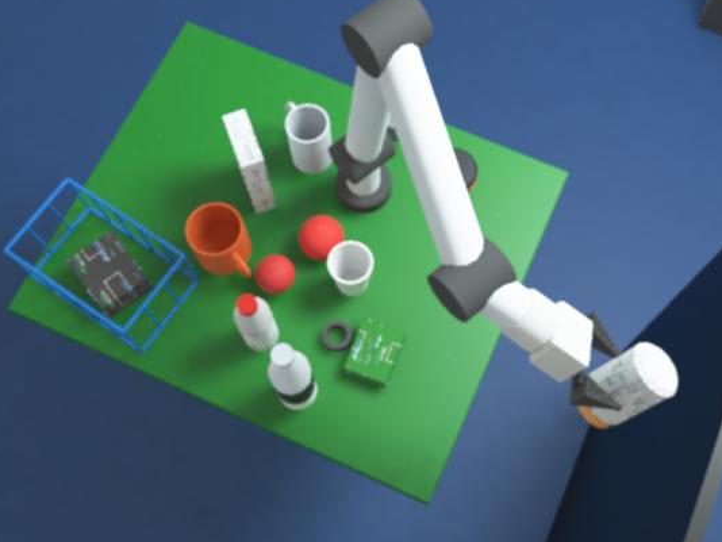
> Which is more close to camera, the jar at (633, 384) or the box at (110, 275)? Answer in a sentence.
Weighing the jar at (633, 384) against the box at (110, 275) for camera distance, the nearer is the jar.
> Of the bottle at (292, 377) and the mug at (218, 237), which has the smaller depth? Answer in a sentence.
Looking at the bottle at (292, 377) and the mug at (218, 237), the camera sits closer to the bottle.
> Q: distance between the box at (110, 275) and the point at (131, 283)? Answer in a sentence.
The distance from the box at (110, 275) to the point at (131, 283) is 0.04 m.
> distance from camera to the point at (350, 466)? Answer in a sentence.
Along the camera's viewing axis, the point at (350, 466) is 1.38 m out.
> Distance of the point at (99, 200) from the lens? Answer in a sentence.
From the lens, the point at (99, 200) is about 1.41 m away.
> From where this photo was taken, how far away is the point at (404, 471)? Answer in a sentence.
The camera is separated from the point at (404, 471) by 1.38 m.
